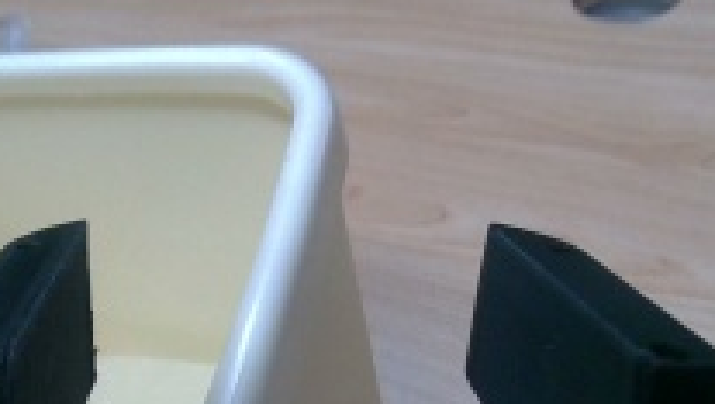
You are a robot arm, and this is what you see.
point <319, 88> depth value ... 16.7 cm
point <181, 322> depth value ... 27.5 cm
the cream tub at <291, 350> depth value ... 11.5 cm
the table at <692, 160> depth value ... 32.8 cm
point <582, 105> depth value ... 36.2 cm
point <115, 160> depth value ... 21.4 cm
